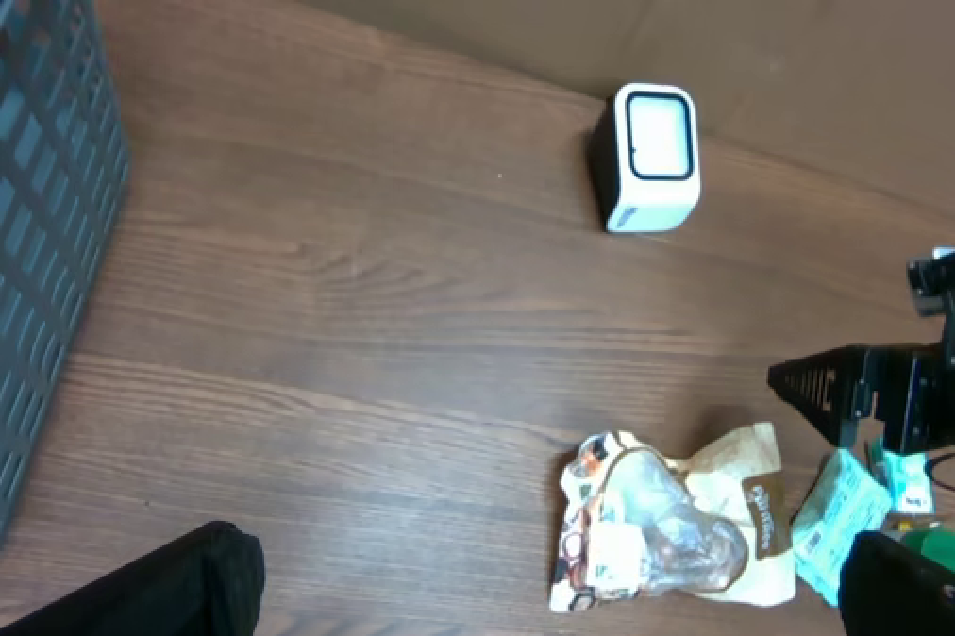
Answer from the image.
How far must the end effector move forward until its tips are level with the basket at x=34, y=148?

Roughly 239 mm.

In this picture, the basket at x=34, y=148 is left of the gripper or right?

Left.

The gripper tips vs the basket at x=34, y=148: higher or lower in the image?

Lower.

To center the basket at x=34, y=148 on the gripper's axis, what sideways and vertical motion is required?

Left 252 mm and up 26 mm.

